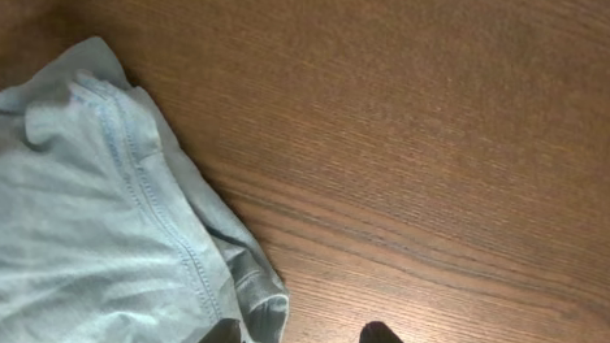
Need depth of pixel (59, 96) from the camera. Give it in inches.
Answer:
8 inches
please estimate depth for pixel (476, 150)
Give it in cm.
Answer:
26 centimeters
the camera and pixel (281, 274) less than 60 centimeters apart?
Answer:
Yes
